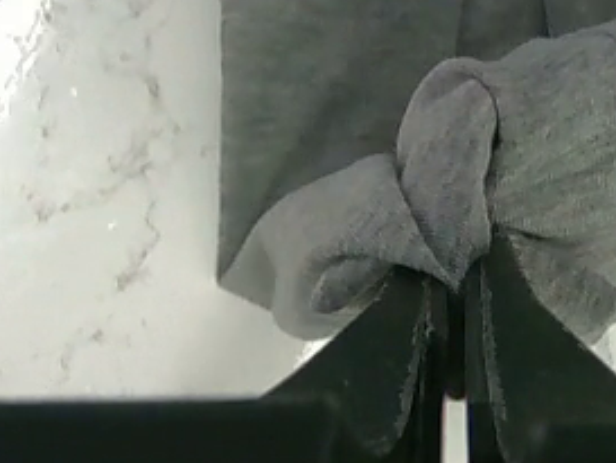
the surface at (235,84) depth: 27.3 cm
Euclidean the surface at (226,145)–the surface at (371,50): 5.3 cm
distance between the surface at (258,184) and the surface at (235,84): 3.1 cm
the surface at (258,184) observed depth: 28.0 cm
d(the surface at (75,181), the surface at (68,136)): 1.4 cm
